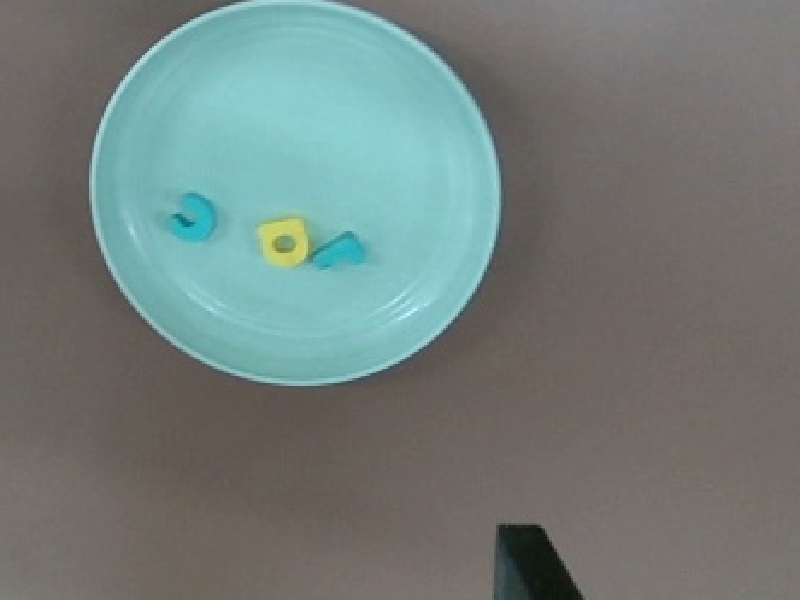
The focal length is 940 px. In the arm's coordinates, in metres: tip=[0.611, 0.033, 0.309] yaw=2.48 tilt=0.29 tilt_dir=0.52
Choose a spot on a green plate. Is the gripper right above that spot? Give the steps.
Green plate: pixel (304, 109)
Going straight down, the gripper lands at: (330, 96)
Offset right in the image ≈ -0.013 m
Offset up in the image ≈ -0.006 m
Image right, in the arm's axes = (cos(yaw), sin(yaw)) = (cos(2.48), sin(2.48)) = (-0.789, 0.614)
Image up, in the arm's axes = (-sin(yaw), cos(yaw)) = (-0.614, -0.789)
Move = offset right · image right + offset up · image up = -0.013 · (-0.789, 0.614) + (-0.006) · (-0.614, -0.789) = (0.014, -0.003) m
Goal = tip + move = (0.611, 0.033) + (0.014, -0.003) = (0.625, 0.030) m
Distance to move = √(0.014² + (-0.003)²) = 0.014 m
Lined up (within 0.02 m)? 0.014 < 0.02, so yes
